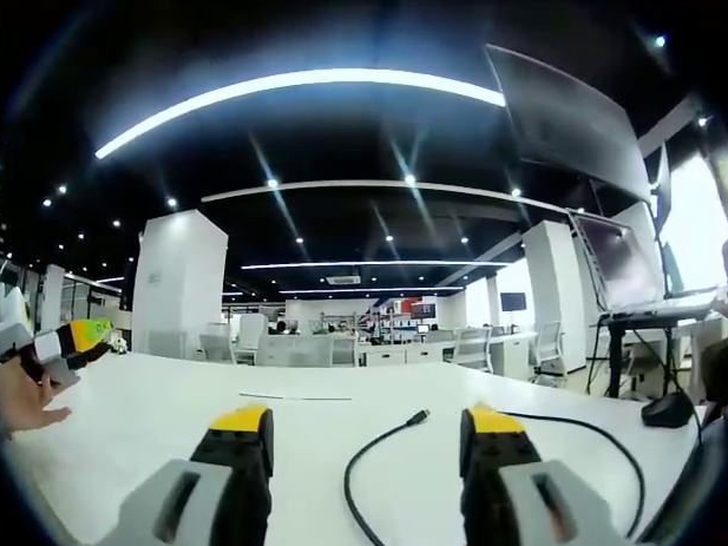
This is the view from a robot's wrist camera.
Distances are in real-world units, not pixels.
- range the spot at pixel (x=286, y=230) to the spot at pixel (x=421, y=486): 4.49 metres
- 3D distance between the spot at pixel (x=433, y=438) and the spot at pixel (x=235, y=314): 5.86 metres
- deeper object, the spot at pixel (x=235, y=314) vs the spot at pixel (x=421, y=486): The spot at pixel (x=235, y=314)
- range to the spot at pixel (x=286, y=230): 4.30 metres
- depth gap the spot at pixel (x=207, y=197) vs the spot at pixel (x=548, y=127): 2.37 metres
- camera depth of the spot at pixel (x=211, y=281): 3.10 metres
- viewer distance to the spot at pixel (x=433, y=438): 0.28 metres
